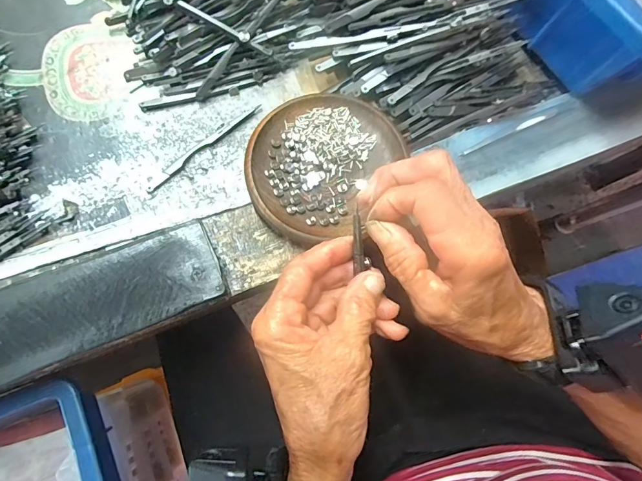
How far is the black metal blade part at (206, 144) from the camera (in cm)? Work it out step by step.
Opposite edges: (146, 192), (258, 105)
Actual size ≈ 10.8 cm
Size in the image = √((258 - 146)² + (192 - 105)²) = 142 px
Focal length ≈ 400 px
Distance from the camera = focal length × actual size / size in the image = 400 × 10.8 / 142 = 30.4 cm
